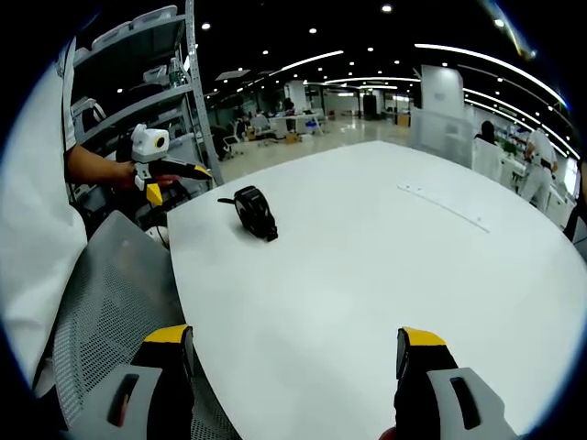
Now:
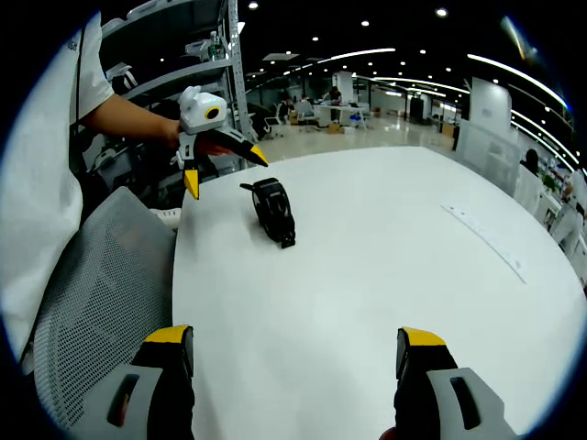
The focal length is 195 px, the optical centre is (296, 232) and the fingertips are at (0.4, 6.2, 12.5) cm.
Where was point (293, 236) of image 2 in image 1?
[275, 230]
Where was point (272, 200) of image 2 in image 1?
[254, 202]
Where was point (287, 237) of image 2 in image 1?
[271, 232]
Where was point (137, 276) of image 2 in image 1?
[142, 287]
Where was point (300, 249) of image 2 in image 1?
[283, 241]
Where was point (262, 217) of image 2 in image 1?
[246, 221]
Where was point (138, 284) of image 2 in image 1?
[143, 293]
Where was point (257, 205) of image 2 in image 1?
[240, 210]
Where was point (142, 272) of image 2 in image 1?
[146, 283]
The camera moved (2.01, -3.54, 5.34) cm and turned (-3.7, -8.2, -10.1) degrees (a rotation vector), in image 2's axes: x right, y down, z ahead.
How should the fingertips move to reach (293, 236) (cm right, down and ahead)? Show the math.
In image 1: (275, 230)
Lens distortion: small
With the camera's turn undone = (275, 230) rotated by (3.7, 8.2, 10.1) degrees = (305, 216)
Parallax in y = 216 − 236 = -20 px
Pixels from centre = 216 − 232 = -16 px
Depth = (focal length × move down − pixels from centre × move ahead) / parallax = (195 × (-3.54) − (-16) × 5.34) / (-20) = (-690.3 − (-85.44)) / (-20) = -604.86 / (-20) = 30.2 cm
Right of the camera = (x − centre x) × depth / focal length = (293 − 296) × 30.2 / 195 = -0.5 cm
Down from the camera = (y − centre y) × depth / focal length = (236 − 232) × 30.2 / 195 = 0.6 cm
Offset = (right, down, depth) − fingertips = (-0.5, 0.6, 30.2) − (0.4, 6.2, 12.5) = (-0.9, -5.6, 17.7) cm
Is that point where the fingertips would close? no
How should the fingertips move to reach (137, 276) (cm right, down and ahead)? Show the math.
In image 1: (142, 287)
Lens distortion: too large to triangulate
Estimated depth ≈ 21.5 cm
Right of the camera ≈ -23.9 cm
Down from the camera ≈ 6.6 cm
Offset = (right, down, depth) − fingertips = (-23.9, 6.6, 21.5) − (0.4, 6.2, 12.5) = (-24.3, 0.4, 9.0) cm
Is that point where the fingertips would close? no
